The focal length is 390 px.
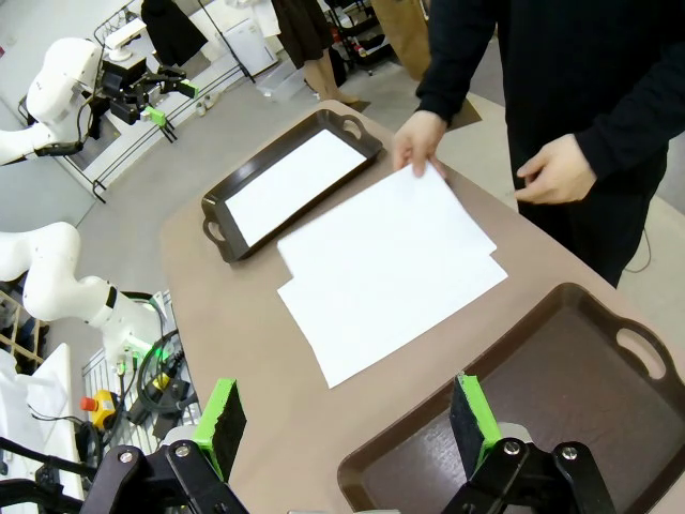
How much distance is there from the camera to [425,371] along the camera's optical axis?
0.49 m

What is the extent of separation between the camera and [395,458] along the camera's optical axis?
0.43m

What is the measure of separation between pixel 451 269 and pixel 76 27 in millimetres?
4442

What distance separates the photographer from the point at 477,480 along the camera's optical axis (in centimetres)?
7.8

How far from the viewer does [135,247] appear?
2910 mm

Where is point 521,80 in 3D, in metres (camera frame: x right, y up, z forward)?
(0.296, 0.315, 0.544)

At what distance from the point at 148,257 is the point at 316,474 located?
2.73m

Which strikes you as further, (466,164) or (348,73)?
(348,73)

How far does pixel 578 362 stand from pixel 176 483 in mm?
460

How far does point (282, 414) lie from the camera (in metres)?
0.53

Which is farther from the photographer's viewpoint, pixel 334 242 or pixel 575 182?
pixel 334 242

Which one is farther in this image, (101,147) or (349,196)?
(101,147)

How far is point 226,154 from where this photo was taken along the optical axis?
310.1 cm

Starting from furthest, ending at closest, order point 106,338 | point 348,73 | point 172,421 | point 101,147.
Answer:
point 101,147, point 348,73, point 106,338, point 172,421

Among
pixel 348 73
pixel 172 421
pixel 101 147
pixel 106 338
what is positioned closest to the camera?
pixel 172 421

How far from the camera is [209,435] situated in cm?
10.2

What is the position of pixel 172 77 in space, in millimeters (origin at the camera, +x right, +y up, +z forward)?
(-296, 332, 566)

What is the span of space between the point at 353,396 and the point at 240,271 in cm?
36.2

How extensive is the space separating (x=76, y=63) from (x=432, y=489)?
32.95 inches

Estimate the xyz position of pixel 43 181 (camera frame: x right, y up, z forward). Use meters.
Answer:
(-3.604, 1.061, 3.552)

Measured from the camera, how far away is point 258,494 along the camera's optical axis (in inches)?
18.67

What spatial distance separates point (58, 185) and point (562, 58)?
5.05m

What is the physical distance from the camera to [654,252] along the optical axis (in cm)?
120.8
